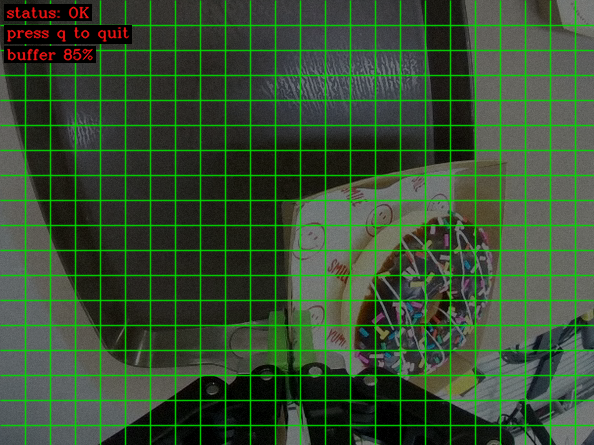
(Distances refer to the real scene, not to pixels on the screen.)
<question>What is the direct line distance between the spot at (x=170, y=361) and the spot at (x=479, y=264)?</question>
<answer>236 millimetres</answer>
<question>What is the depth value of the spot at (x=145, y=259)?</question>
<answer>243 millimetres</answer>
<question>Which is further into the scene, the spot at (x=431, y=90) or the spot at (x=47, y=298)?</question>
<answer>The spot at (x=47, y=298)</answer>
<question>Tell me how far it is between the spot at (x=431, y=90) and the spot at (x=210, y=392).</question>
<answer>213 millimetres</answer>
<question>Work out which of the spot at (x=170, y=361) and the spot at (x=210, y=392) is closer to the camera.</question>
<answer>The spot at (x=210, y=392)</answer>
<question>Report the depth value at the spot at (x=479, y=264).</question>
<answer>171 millimetres</answer>
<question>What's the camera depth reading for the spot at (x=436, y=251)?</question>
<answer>161 millimetres</answer>
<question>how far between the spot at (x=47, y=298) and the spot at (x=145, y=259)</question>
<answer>115 millimetres</answer>
